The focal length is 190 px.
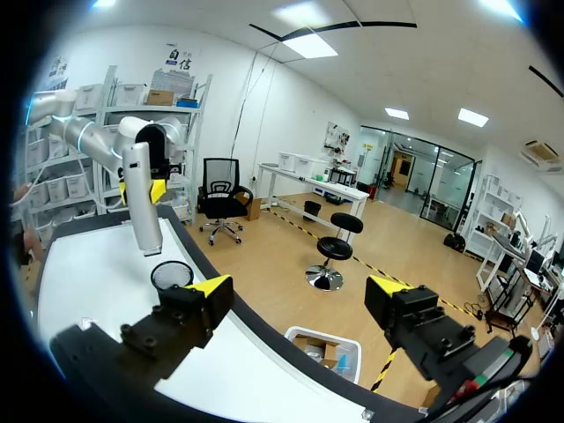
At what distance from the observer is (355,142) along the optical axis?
5716 mm

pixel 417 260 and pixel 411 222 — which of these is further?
pixel 411 222

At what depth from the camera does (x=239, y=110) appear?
2.476 meters

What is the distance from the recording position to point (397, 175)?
5.391 m

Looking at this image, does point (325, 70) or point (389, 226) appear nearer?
point (325, 70)

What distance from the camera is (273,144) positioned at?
325.5 cm

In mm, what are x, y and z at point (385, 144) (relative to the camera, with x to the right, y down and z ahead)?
(3006, -2218, 5321)

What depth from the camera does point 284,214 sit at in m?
3.047

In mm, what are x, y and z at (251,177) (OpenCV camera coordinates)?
(-744, -602, 3136)

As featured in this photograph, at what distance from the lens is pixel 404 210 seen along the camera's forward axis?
5.340 metres

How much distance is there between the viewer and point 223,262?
1.652m

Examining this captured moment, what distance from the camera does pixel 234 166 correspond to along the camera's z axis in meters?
2.064

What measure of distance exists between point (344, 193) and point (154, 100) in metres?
2.262

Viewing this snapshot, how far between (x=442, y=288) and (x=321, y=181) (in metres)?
2.177

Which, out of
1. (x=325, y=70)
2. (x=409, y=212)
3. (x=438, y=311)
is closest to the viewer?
(x=438, y=311)

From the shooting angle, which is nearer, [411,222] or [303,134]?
[303,134]

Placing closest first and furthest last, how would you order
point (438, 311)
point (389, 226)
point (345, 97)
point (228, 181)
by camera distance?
point (438, 311) → point (228, 181) → point (389, 226) → point (345, 97)

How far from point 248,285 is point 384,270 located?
5.202ft

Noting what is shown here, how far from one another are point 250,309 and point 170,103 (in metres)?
1.988

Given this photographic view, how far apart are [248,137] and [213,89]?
3.314ft

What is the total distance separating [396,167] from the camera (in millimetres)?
5369

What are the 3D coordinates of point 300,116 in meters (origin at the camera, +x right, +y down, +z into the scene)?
(0.117, -1.975, 3.491)

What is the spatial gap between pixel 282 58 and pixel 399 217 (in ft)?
15.064
